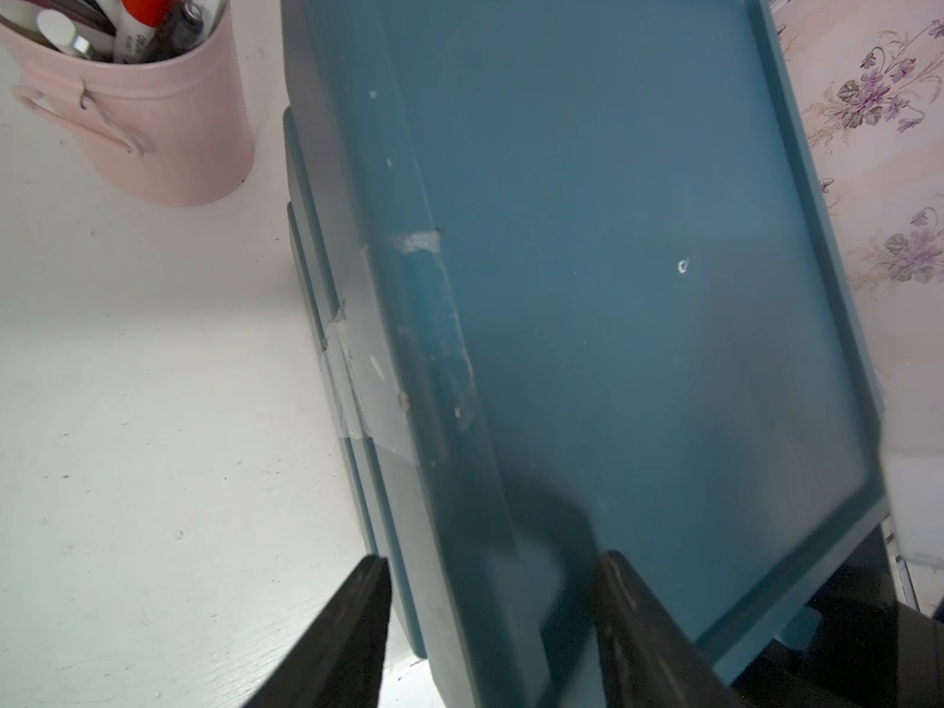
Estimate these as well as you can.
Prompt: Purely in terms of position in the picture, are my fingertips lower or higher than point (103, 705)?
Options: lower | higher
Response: higher

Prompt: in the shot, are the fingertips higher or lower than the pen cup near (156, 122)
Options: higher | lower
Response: lower

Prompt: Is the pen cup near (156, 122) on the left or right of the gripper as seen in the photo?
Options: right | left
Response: left

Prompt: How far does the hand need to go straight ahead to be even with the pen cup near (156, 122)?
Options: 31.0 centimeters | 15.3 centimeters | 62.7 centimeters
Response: 15.3 centimeters

